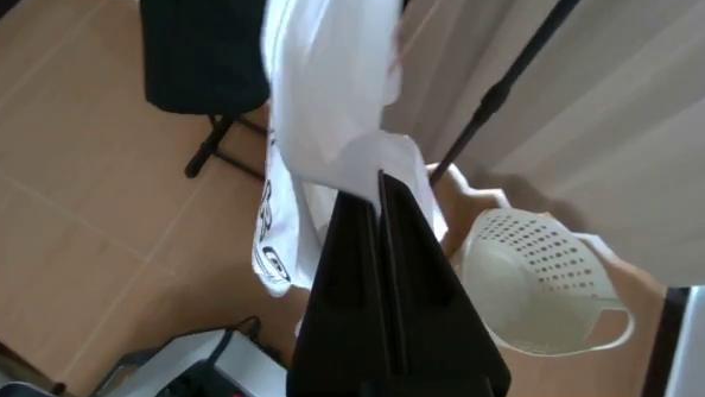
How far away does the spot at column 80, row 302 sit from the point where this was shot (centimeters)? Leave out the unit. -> 119.5
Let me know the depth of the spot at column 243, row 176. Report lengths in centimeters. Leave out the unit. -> 140.4
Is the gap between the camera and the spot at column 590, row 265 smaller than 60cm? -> nope
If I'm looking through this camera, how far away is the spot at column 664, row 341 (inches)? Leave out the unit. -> 48.7
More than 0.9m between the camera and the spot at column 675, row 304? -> yep
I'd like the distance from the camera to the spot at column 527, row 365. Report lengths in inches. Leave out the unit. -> 48.8
